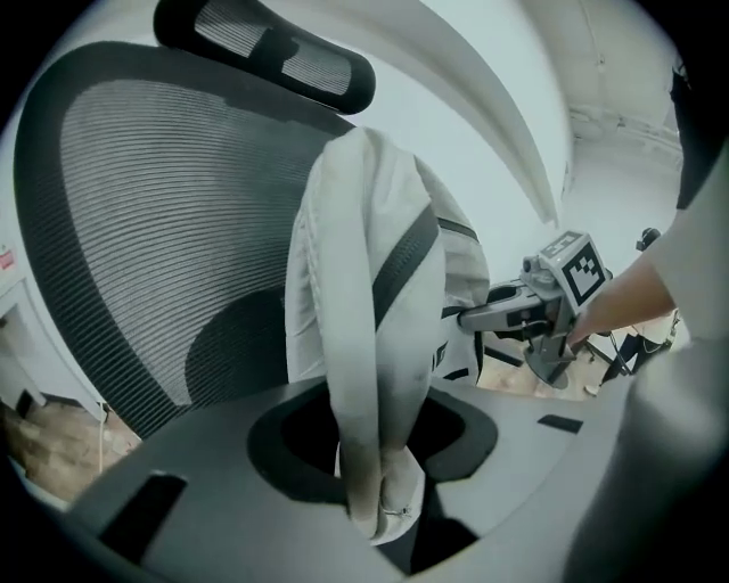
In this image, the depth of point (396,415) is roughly 7.8 centimeters.
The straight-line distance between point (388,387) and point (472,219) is 78.2 centimeters.
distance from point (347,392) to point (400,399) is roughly 2.7 centimeters
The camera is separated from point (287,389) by 7.5 centimeters.
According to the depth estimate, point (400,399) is 7.8 centimeters from the camera.
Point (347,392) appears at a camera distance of 7.3 centimeters.
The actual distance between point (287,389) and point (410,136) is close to 64.4 centimeters.
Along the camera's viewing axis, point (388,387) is 8.0 centimeters out.
